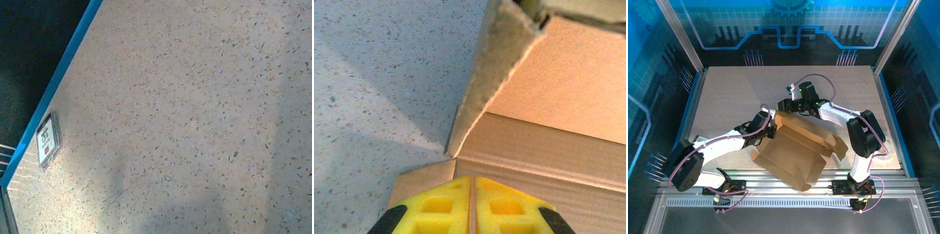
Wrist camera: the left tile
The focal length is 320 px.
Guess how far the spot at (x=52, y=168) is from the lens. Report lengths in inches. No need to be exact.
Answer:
19 inches
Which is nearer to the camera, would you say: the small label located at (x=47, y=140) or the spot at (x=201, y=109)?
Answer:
The spot at (x=201, y=109)
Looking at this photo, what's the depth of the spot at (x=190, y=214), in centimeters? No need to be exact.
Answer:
26 centimeters
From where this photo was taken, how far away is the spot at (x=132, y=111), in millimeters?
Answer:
377 millimeters
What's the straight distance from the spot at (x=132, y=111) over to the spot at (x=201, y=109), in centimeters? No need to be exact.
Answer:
11 centimeters
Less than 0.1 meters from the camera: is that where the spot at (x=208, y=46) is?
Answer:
No
